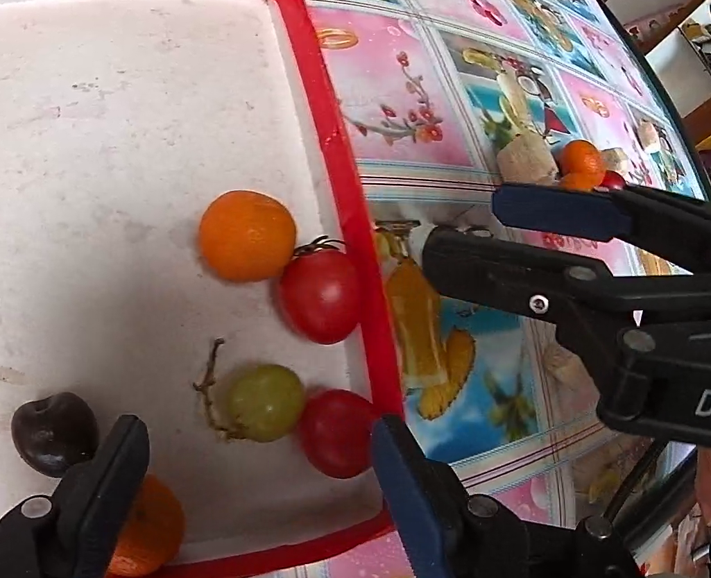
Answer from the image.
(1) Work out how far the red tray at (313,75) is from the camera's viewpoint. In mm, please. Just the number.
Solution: 190
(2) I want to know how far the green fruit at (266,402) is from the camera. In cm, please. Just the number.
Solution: 13.2
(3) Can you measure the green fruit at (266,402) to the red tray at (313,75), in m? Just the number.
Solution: 0.153
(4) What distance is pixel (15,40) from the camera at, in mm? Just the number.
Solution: 143
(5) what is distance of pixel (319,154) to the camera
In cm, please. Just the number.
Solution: 18.8
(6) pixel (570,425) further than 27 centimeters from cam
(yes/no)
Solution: No.
